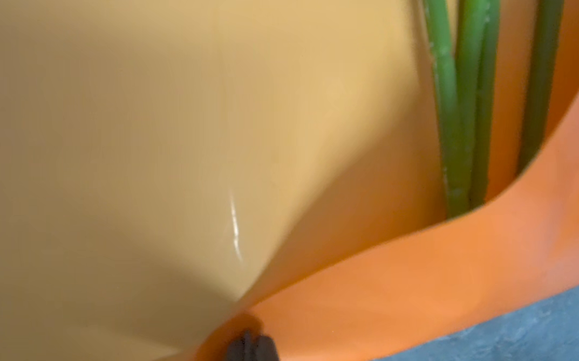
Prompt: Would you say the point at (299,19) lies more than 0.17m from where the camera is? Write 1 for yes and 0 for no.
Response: 0

